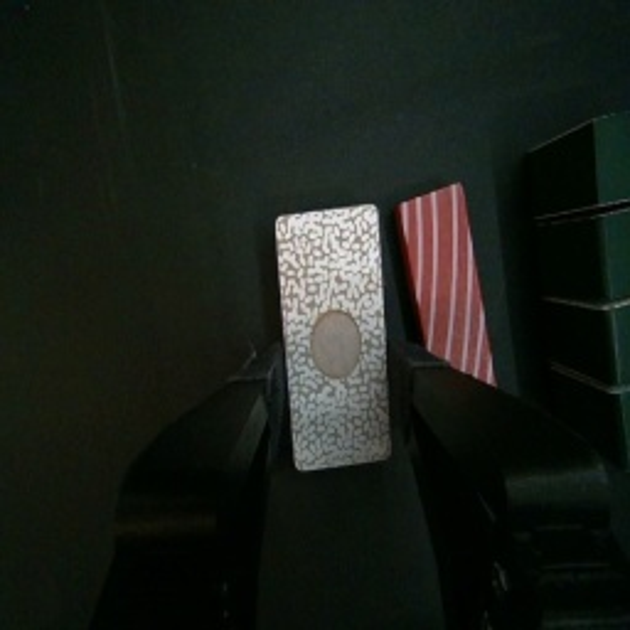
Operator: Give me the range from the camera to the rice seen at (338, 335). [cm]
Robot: About 13.6 cm.
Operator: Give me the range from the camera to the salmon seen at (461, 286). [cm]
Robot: About 14.6 cm.
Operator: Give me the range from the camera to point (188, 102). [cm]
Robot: About 15.1 cm.
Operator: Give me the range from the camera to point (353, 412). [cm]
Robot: About 13.7 cm.
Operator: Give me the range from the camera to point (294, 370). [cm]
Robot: About 13.7 cm.
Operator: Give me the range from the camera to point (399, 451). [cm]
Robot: About 15.9 cm.
